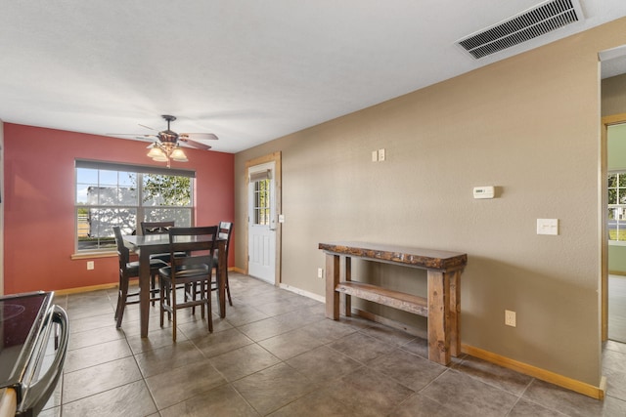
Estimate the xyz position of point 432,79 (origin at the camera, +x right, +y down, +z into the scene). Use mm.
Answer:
(1118, -1204, 2717)

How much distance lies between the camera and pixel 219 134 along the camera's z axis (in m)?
4.59

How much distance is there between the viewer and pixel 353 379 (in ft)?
7.02

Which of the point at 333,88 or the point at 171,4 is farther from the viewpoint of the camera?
the point at 333,88

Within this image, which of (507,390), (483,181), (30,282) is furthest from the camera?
(30,282)

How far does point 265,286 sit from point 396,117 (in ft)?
10.6

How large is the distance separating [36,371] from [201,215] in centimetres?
524

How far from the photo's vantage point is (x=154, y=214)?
5.15 meters

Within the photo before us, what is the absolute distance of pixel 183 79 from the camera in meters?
2.68

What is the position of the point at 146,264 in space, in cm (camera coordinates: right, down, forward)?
(-165, 55, 289)

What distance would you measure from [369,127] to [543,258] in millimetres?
2113

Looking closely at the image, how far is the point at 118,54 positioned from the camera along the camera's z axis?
7.32ft

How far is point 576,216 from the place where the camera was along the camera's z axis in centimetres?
203

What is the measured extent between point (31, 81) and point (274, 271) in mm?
3673

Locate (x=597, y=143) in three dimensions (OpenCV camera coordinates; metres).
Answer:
(1.91, -0.44, 1.96)

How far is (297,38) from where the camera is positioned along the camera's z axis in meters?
2.07

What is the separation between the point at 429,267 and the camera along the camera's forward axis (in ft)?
7.63

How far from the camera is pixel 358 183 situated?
3.55m

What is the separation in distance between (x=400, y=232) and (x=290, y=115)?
6.57 ft

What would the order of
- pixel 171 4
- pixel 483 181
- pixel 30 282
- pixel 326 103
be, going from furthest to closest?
pixel 30 282
pixel 326 103
pixel 483 181
pixel 171 4

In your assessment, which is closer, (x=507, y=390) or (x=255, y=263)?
(x=507, y=390)

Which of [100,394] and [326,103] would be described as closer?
[100,394]

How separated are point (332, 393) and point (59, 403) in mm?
1755
